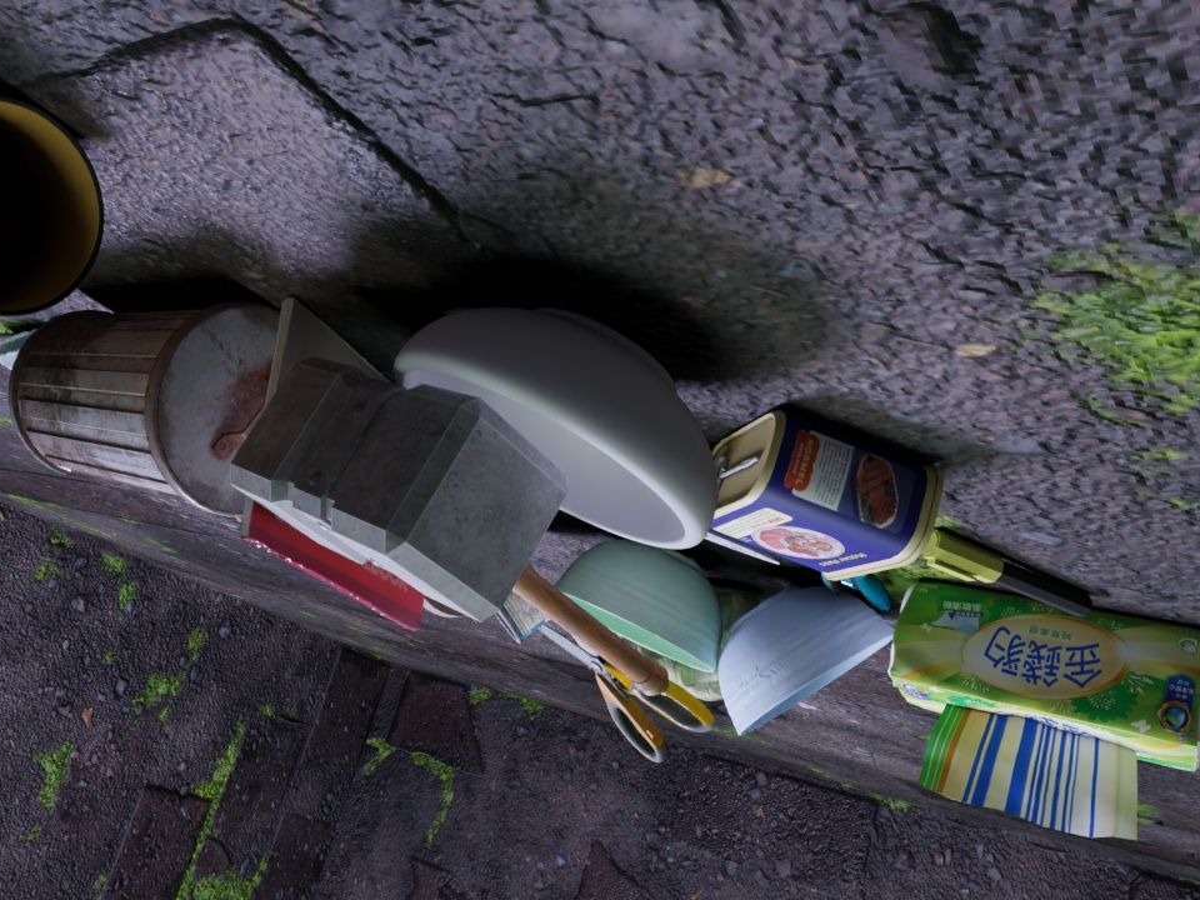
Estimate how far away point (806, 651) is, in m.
0.89
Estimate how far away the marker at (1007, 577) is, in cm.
71.7
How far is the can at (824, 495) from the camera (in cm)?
63.7
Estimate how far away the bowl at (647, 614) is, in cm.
96.7
